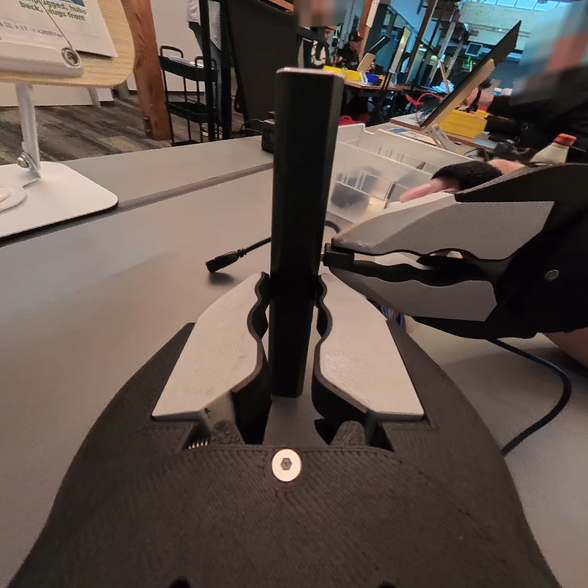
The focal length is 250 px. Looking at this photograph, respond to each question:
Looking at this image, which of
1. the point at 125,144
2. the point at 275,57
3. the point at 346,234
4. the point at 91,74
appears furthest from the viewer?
the point at 125,144

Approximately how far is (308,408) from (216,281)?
0.483ft

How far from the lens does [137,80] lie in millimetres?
2237

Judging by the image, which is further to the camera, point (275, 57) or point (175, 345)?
point (275, 57)

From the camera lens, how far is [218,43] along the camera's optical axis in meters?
2.32

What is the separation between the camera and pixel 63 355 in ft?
0.56

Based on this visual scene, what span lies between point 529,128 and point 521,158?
0.16 meters

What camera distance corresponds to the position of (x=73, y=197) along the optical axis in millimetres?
299

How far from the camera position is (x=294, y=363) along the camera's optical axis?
0.15 metres

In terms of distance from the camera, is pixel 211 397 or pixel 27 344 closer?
pixel 211 397

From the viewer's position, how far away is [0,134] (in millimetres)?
2024

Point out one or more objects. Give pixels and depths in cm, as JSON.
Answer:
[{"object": "long black rectangular USB hub", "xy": [303, 222], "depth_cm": 10.6}]

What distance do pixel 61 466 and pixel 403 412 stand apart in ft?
0.57

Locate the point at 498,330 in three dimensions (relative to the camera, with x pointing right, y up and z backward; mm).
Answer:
(117, -21, -141)

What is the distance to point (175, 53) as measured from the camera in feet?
12.74

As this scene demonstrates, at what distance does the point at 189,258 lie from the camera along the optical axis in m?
0.27

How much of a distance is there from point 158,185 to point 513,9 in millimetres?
7289

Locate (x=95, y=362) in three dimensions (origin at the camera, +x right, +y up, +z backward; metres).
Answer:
(-0.137, -0.047, -0.170)
